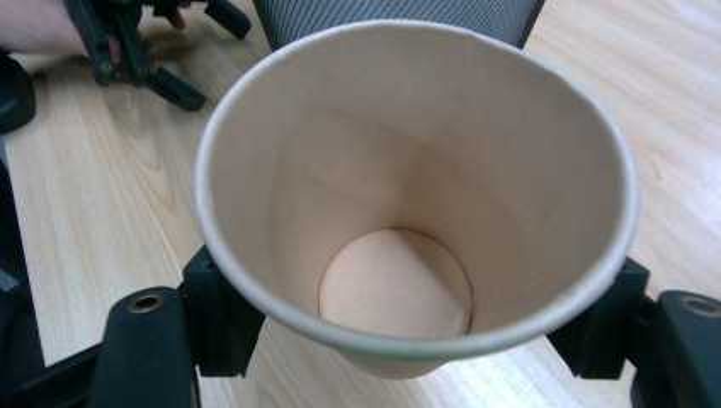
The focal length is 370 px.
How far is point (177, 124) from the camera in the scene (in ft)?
0.994

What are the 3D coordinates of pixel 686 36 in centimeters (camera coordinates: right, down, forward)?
(27.9, -14.3, 31.4)

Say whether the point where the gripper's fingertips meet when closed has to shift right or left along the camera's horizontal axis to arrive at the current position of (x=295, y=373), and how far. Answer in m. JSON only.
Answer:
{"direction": "left", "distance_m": 0.044}

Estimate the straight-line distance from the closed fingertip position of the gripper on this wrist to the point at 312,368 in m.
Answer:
0.127

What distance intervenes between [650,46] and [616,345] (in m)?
0.348

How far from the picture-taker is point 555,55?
314 millimetres

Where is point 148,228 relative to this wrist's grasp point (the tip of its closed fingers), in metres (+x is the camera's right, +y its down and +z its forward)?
(-0.155, 0.011, 0.142)

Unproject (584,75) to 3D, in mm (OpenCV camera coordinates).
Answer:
(183, -104, 299)

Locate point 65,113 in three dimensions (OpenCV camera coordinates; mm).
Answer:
(-257, -79, 320)

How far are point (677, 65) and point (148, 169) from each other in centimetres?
42.8

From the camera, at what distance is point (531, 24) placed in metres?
0.248

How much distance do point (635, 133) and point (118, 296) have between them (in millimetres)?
370

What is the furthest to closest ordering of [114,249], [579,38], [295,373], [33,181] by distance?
1. [579,38]
2. [33,181]
3. [114,249]
4. [295,373]

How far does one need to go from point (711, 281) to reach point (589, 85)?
6.40 inches

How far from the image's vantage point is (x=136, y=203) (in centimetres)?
26.6

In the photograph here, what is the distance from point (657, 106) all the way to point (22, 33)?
0.482 metres

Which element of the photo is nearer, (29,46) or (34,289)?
(34,289)

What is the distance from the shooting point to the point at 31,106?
31.7cm

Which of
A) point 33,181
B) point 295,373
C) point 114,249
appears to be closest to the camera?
point 295,373

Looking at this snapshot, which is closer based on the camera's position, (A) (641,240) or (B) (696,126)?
(A) (641,240)

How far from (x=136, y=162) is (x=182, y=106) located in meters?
0.057

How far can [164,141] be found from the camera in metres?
0.294

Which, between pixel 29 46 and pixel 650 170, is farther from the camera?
pixel 29 46

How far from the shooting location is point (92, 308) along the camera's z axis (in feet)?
0.749

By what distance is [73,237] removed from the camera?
0.255 m

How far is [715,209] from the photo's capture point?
0.761ft

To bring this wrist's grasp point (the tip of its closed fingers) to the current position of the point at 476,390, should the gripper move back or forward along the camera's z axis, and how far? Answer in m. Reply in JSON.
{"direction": "forward", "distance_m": 0.078}
